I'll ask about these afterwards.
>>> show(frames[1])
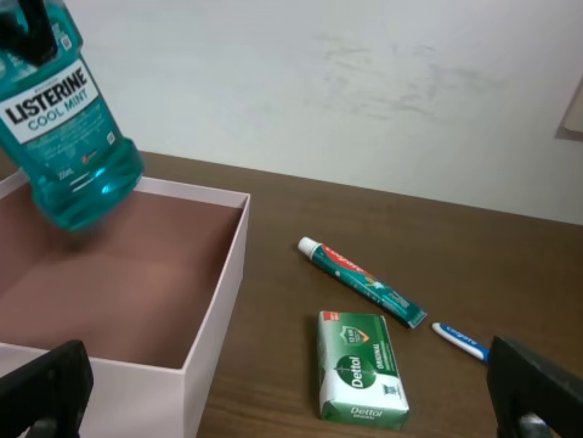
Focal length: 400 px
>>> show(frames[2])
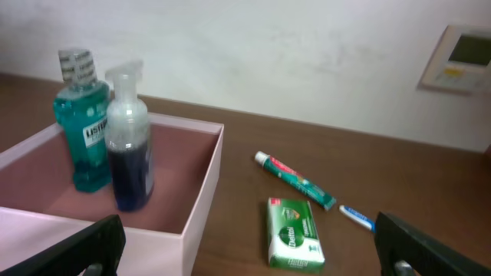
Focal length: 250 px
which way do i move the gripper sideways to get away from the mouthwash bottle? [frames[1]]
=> right
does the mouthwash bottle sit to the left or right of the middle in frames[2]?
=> left
